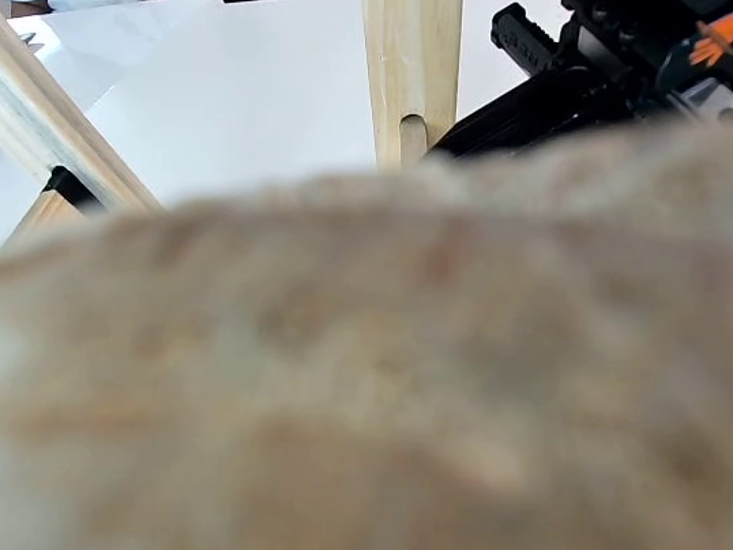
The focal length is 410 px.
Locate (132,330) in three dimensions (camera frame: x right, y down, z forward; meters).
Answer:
(-0.046, 0.011, 0.087)

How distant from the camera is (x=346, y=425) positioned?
6.1 centimetres

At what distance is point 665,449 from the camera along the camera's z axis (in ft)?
0.188

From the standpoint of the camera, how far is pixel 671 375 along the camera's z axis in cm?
6.5

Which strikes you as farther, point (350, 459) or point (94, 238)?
point (94, 238)

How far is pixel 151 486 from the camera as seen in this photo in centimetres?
6.4

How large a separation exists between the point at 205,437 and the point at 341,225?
50mm

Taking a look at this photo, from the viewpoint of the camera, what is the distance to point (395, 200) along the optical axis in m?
0.094

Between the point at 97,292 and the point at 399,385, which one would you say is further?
the point at 97,292

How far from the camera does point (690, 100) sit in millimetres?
128

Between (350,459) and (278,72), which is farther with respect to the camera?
(278,72)

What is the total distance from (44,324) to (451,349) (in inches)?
3.45

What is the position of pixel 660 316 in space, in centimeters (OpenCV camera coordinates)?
(5.1, 0.7, 6.8)

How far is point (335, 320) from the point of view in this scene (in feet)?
0.242

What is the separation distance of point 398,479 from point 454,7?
0.135 metres

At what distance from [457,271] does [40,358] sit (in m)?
0.083

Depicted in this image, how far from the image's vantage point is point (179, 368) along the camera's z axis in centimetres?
7.6

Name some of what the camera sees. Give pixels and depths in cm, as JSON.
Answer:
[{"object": "slotted leg", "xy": [413, 42], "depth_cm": 13.5}]
